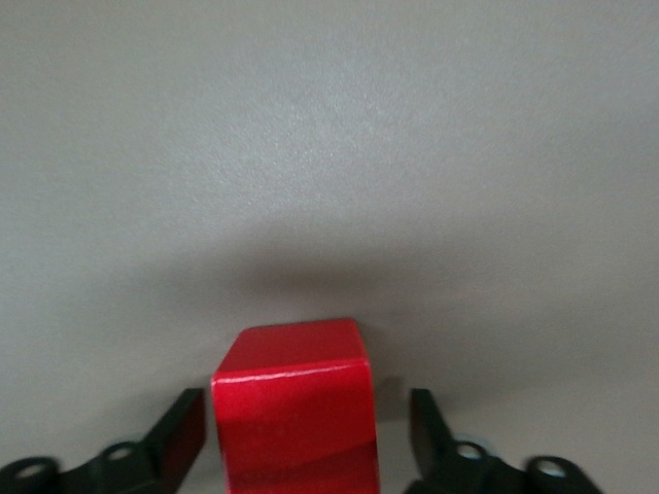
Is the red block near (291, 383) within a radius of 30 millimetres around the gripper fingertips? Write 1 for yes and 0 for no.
0
